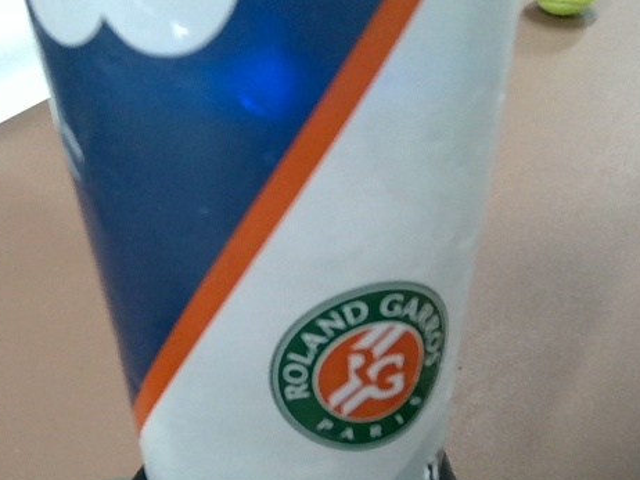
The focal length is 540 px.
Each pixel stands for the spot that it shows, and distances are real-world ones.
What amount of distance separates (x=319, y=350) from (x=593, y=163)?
34.7 centimetres

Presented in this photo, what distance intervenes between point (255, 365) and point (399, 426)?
28 millimetres

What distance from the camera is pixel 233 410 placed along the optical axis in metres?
0.080

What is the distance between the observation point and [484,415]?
0.774 feet

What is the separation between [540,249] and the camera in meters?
0.307

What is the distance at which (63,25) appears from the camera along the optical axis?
63 millimetres

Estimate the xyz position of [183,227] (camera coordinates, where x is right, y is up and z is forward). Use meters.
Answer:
(-0.017, 0.001, 0.069)

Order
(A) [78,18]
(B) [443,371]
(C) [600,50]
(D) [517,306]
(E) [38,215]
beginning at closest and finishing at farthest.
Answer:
(A) [78,18]
(B) [443,371]
(D) [517,306]
(E) [38,215]
(C) [600,50]

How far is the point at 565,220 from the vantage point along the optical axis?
12.69 inches

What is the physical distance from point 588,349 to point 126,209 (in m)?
0.250

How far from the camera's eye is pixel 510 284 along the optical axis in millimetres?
290

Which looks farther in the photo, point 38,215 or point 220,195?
point 38,215

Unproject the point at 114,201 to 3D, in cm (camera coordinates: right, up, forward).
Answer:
(-2.7, 0.5, 7.2)

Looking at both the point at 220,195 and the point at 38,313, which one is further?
the point at 38,313

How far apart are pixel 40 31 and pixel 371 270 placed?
0.165 ft

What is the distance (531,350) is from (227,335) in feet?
0.727

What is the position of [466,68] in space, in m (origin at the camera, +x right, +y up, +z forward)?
(0.018, 0.020, 0.065)

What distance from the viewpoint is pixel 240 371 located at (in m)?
0.077

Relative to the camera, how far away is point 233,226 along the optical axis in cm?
6.7

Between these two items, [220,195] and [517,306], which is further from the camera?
[517,306]

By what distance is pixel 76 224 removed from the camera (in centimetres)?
34.9

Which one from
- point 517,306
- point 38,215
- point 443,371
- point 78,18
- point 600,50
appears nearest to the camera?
point 78,18
